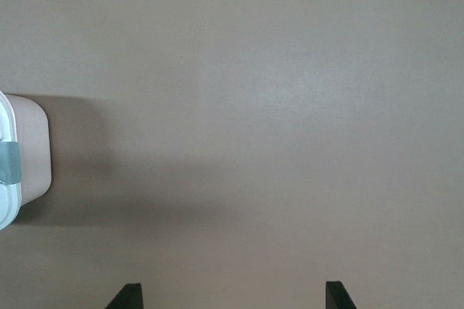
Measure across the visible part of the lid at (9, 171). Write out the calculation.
Physical size ~ 18.6 cm
Edge pixels: (9, 102), (9, 223)
Size in the image = 223 - 102 = 121 px
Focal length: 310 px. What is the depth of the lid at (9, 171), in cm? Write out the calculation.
Distance = focal length * physical size / size in the image = 310 * 18.6 / 121 = 47.7 cm
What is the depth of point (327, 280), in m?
0.69
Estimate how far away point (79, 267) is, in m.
0.66
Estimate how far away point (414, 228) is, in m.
0.67
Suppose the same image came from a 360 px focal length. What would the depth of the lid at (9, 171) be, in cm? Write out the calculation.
Distance = focal length * physical size / size in the image = 360 * 18.6 / 121 = 55.3 cm
